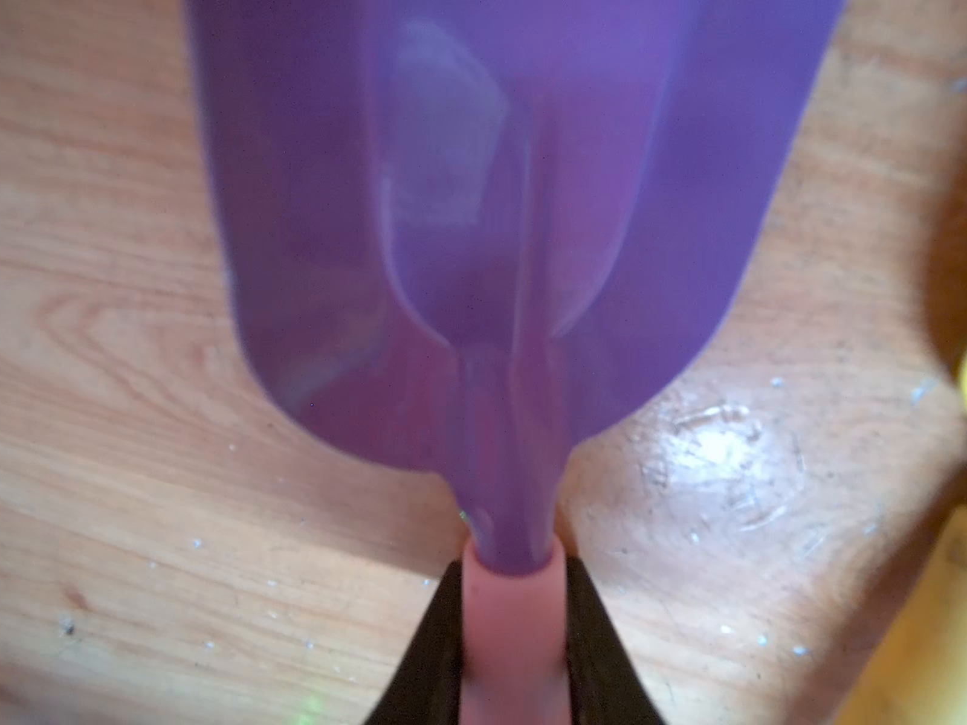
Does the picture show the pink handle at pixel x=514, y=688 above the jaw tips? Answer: no
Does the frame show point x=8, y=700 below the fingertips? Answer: yes
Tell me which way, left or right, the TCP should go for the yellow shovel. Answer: right
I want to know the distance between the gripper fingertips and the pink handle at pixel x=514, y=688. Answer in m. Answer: 0.023 m
